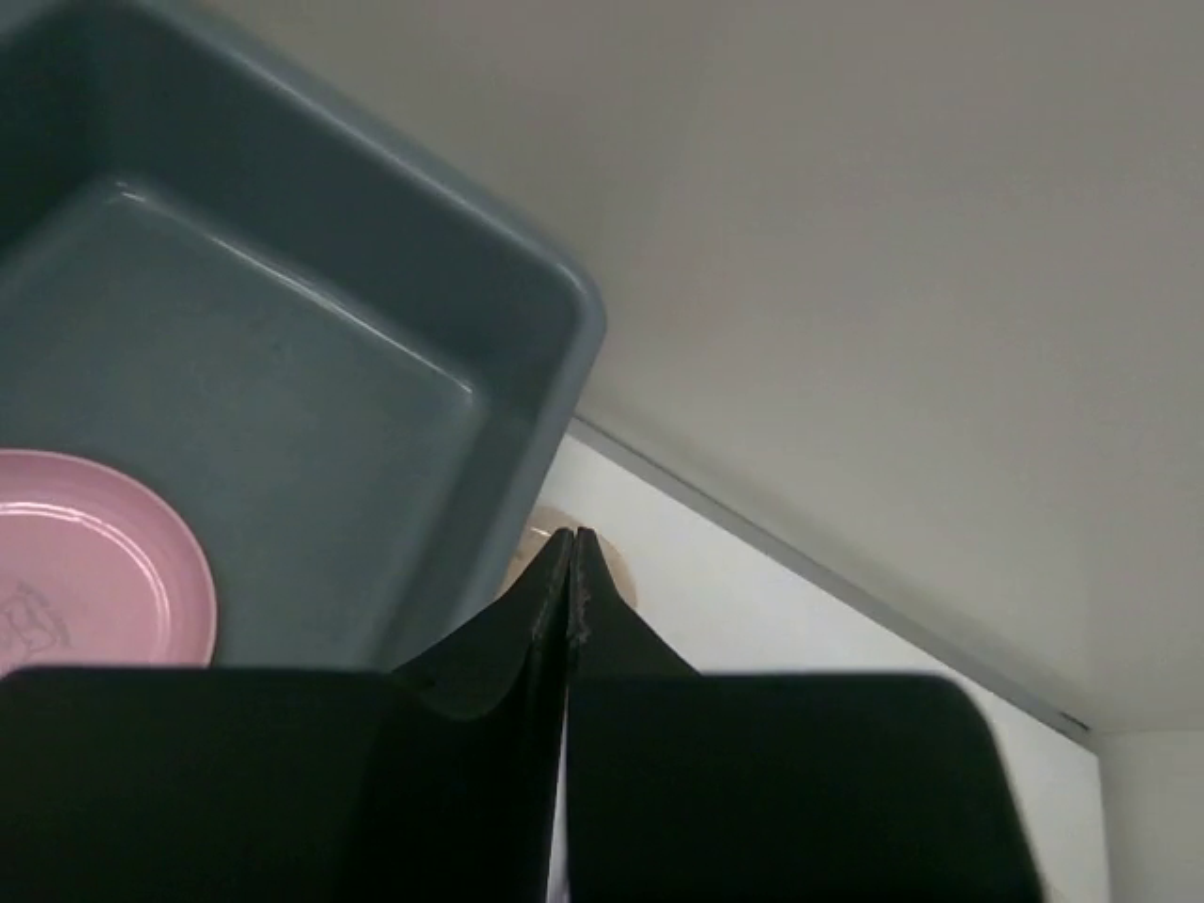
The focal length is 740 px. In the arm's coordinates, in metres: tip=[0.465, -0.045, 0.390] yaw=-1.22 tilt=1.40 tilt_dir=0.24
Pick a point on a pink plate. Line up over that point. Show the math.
Pink plate: at (95, 563)
Where the gripper would land: (279, 737)
Gap right in the picture ≈ -0.116 m
Gap up in the picture ≈ 0.084 m
Picture right, in the arm's axes = (cos(yaw), sin(yaw)) = (cos(-1.22), sin(-1.22)) = (0.344, -0.939)
Picture up, in the arm's axes = (-sin(yaw), cos(yaw)) = (0.939, 0.344)
Move = gap right × picture right + gap up × picture up = -0.116 × (0.344, -0.939) + 0.084 × (0.939, 0.344) = (0.039, 0.138) m
Target = tip + move = (0.465, -0.045) + (0.039, 0.138) = (0.504, 0.093) m
Distance to move = √(0.039² + 0.138²) = 0.143 m
Already lined up (within 0.02 m)? 0.143 ≥ 0.02, so no
